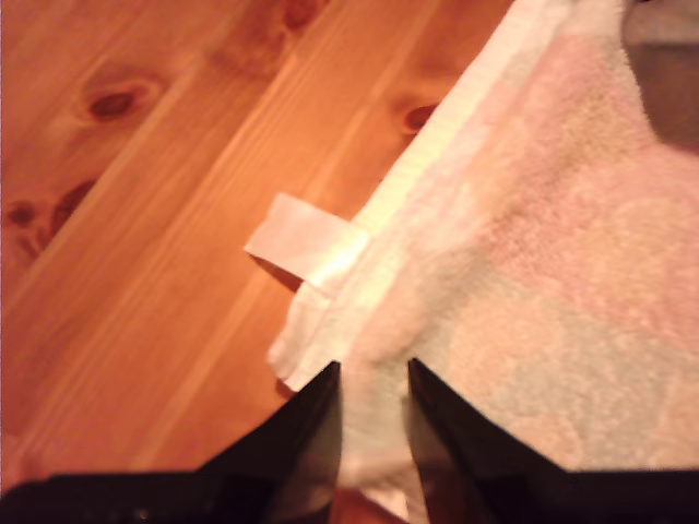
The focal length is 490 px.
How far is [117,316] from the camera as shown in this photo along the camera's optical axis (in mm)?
202

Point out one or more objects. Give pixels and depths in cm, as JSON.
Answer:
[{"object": "small white loop tag", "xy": [305, 241], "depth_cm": 19.6}]

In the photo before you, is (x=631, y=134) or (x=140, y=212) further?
(x=140, y=212)

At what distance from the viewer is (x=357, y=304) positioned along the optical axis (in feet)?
0.58

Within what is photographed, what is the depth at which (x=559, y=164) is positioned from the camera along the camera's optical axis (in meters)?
0.18

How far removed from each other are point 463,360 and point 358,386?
0.04 m

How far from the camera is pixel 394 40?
23.4 centimetres

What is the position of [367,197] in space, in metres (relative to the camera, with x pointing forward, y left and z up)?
(0.205, -0.003, 0.031)

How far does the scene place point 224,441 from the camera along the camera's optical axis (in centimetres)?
17.7

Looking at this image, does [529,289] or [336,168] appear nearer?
[529,289]

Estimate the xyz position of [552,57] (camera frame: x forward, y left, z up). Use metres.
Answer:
(0.201, -0.077, 0.087)

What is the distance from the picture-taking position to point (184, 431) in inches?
7.12

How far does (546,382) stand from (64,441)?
0.17 metres

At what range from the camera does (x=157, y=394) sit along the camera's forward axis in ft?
0.61

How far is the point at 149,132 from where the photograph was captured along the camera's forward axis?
0.23 metres

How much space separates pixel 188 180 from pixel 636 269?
0.599 feet

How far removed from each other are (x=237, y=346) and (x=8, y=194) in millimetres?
142

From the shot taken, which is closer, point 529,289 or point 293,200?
point 529,289
